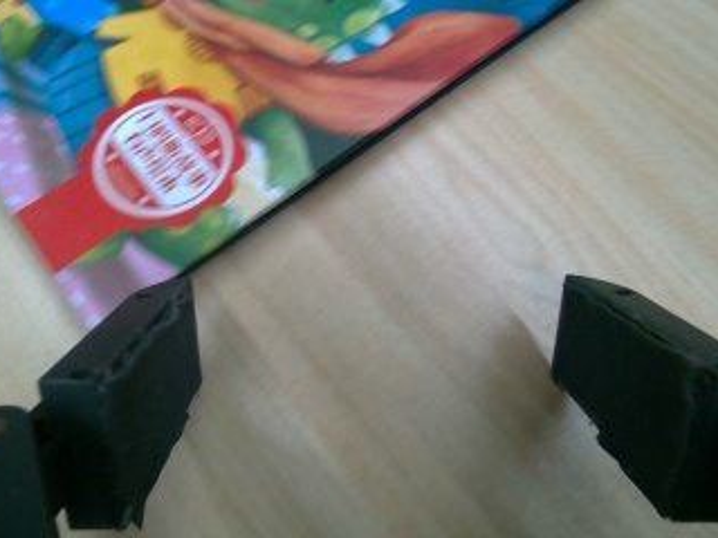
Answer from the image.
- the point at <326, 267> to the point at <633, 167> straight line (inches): 3.2
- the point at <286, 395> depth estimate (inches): 4.0
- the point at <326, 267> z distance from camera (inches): 4.3
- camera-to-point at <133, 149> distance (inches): 4.5
